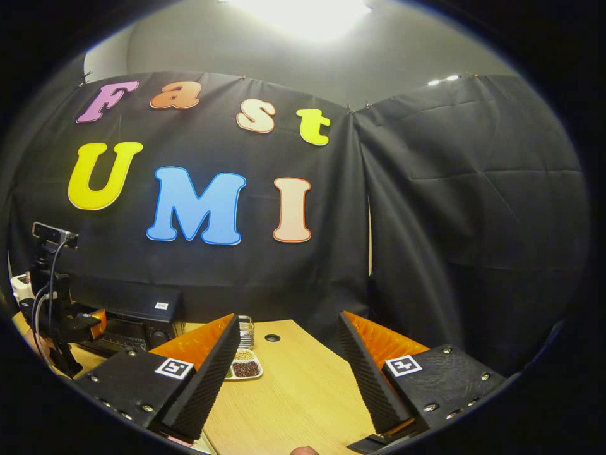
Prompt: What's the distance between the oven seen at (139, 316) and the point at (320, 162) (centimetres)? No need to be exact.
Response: 88

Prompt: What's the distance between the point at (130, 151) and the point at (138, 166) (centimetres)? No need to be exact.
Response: 9

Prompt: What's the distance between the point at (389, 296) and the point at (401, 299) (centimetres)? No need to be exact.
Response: 6

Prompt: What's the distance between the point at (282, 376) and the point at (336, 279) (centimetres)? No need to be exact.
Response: 53

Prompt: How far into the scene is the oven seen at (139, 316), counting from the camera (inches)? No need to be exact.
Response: 11

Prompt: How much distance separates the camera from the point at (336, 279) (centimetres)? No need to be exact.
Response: 84

